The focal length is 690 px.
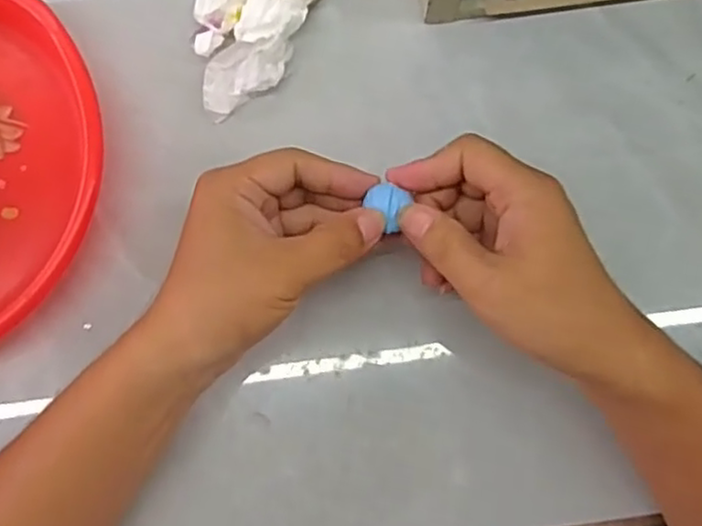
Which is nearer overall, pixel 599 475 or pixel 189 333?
pixel 189 333

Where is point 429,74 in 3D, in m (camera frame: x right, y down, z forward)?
(0.051, -0.124, 0.444)

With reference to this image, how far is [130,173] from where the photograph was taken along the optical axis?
0.430 meters

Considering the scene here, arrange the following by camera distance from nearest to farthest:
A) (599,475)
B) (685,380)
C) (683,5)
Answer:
(685,380) → (599,475) → (683,5)

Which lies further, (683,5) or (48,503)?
(683,5)

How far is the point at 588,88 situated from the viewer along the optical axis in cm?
44.5

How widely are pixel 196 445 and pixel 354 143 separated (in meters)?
0.205

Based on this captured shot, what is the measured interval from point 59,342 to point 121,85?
0.540ft

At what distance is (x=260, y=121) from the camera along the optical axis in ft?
1.436

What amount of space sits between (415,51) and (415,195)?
0.126 meters

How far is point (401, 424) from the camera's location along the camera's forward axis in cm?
40.8

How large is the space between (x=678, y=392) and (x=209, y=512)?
0.256 metres

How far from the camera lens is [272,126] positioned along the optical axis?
43.8cm

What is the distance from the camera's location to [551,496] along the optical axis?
0.405 metres

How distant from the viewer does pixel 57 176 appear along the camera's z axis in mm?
424

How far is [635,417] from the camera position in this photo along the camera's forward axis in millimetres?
339

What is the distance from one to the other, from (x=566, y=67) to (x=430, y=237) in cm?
18.3

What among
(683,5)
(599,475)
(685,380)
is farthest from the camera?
(683,5)

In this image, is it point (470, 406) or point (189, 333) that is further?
point (470, 406)

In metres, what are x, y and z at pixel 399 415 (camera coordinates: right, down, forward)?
(0.028, 0.087, 0.408)

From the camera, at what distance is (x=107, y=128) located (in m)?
0.429

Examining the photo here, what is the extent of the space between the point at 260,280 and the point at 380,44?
0.662ft

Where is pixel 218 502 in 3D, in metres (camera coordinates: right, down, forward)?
(-0.075, 0.134, 0.403)
